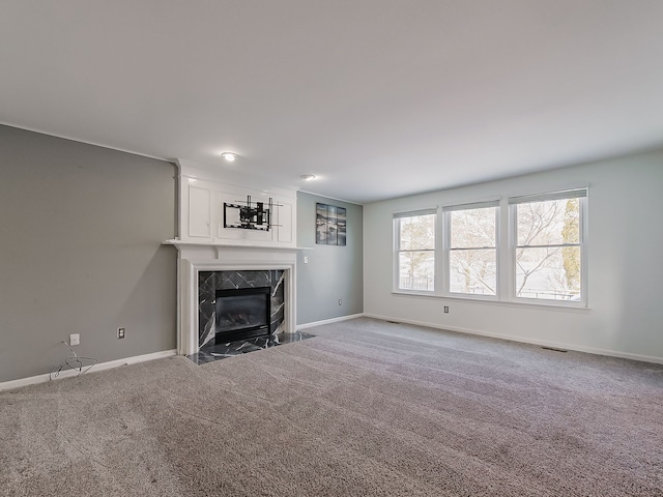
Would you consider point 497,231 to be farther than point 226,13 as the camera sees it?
Yes

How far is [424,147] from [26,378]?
4751 millimetres

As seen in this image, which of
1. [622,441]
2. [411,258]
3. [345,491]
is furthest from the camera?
[411,258]

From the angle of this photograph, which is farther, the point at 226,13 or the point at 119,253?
the point at 119,253

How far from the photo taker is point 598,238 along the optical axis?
416 centimetres

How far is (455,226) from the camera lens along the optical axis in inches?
222

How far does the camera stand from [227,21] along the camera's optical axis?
1.74 m

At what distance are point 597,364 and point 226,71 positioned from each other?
16.0ft

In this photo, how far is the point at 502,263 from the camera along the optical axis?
16.4ft

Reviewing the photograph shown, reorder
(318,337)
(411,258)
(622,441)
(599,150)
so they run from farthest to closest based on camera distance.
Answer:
1. (411,258)
2. (318,337)
3. (599,150)
4. (622,441)

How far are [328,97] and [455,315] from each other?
4.39 metres

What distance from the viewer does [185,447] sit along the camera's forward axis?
2.04 metres

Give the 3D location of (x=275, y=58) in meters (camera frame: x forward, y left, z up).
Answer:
(2.06, 0.37, 1.24)

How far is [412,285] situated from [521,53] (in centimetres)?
466

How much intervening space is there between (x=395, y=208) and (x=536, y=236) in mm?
2520

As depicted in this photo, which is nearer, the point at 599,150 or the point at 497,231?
the point at 599,150

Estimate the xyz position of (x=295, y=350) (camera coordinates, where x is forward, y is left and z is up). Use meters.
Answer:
(4.29, 0.48, -1.38)

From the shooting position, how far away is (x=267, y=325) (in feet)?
17.2

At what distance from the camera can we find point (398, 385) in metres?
3.10

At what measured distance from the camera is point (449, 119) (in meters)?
2.92

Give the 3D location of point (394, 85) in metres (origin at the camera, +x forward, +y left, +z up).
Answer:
(2.37, -0.47, 1.22)

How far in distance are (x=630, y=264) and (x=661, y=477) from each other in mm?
3013

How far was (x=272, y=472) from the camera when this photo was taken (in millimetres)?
1806
